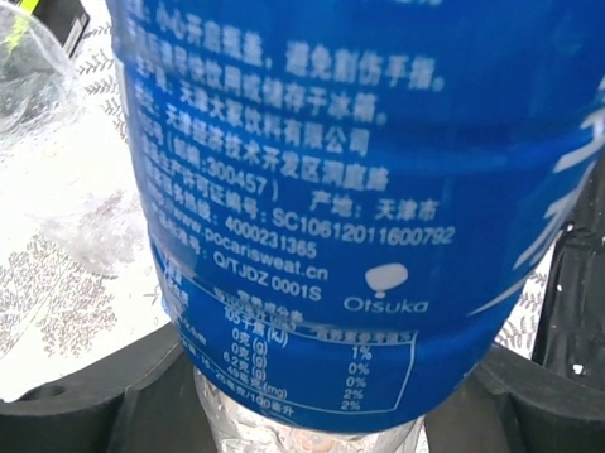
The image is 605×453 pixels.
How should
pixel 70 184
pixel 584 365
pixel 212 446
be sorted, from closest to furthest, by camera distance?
pixel 212 446, pixel 70 184, pixel 584 365

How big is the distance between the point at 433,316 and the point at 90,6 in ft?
1.392

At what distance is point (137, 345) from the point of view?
0.324 feet

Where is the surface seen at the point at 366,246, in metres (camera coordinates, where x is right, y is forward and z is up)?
(0.007, 0.053, -0.002)

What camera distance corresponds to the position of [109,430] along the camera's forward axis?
7.0 cm

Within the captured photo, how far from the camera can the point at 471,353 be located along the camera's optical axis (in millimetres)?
73

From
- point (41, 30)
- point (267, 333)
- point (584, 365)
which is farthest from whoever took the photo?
point (584, 365)

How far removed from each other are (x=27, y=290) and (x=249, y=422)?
0.907 feet

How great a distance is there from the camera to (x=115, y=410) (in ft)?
0.234

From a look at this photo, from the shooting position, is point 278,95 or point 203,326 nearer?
point 278,95

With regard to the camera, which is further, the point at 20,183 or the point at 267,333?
the point at 20,183

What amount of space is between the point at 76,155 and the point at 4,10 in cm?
5.6

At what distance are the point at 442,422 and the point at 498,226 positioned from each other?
0.217 feet

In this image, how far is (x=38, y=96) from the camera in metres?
0.179

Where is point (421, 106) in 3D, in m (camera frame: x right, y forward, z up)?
(0.011, 0.044, 0.011)

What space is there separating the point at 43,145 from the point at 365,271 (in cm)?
17.2

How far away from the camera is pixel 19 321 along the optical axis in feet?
1.019

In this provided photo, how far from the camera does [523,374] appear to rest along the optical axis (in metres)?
0.083

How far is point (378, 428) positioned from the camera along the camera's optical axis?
79mm

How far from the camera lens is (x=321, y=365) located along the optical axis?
0.219 feet

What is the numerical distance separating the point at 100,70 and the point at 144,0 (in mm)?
367

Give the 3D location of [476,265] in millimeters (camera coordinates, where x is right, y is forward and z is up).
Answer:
(20, 56, -5)

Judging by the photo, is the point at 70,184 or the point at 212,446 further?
the point at 70,184
